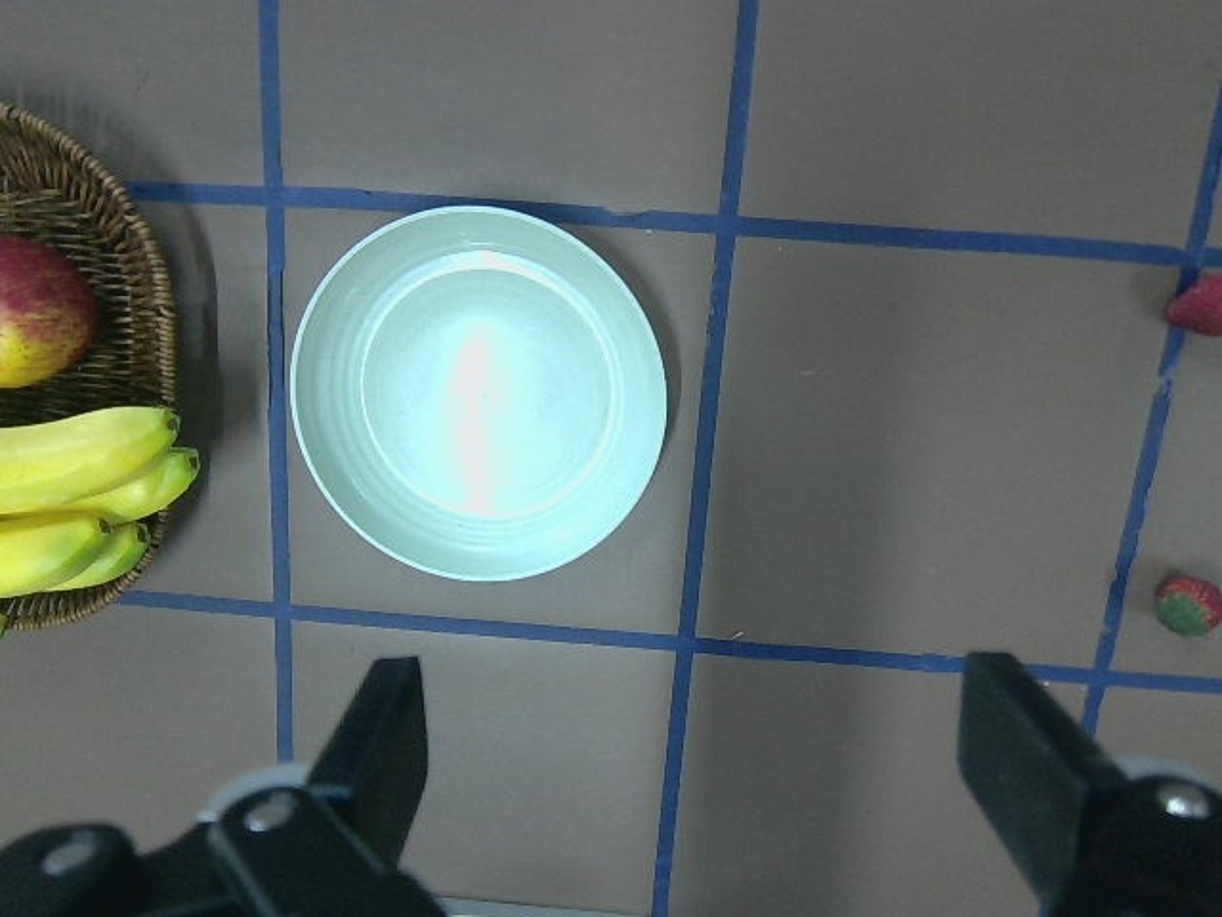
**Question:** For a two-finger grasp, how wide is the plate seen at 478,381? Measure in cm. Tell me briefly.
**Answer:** The true width of the plate seen at 478,381 is 19.7 centimeters.

